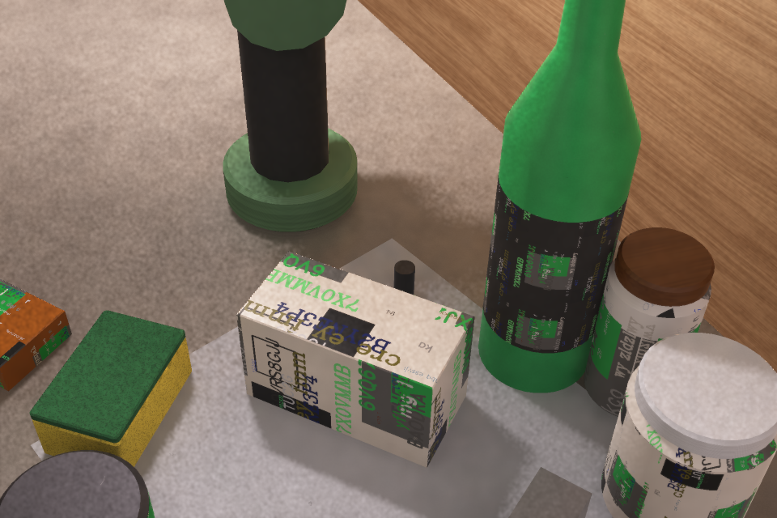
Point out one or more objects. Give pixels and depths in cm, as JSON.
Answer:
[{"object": "sponge", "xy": [113, 388], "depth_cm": 59.3}]

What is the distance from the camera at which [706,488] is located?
51.0 centimetres

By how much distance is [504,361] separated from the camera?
640 mm

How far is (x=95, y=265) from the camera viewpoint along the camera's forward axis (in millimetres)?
730

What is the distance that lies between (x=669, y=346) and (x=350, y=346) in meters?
0.180

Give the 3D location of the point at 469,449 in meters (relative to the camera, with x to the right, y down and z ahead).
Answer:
(0.051, 0.120, 0.614)

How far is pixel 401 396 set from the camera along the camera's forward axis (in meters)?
0.568

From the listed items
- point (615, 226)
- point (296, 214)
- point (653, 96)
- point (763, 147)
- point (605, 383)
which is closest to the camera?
point (615, 226)

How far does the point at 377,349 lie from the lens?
571 millimetres

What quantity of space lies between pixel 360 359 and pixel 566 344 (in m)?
0.138

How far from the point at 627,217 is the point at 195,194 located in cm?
48.2

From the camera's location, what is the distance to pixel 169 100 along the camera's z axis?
88.8cm

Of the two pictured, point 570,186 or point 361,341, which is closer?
point 570,186

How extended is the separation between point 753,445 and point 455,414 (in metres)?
0.197

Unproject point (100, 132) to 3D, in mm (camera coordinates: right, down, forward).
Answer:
(-250, -110, 851)

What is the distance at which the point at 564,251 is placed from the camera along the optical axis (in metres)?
0.560

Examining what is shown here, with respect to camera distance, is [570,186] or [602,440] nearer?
[570,186]

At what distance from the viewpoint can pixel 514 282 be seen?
59.1 centimetres
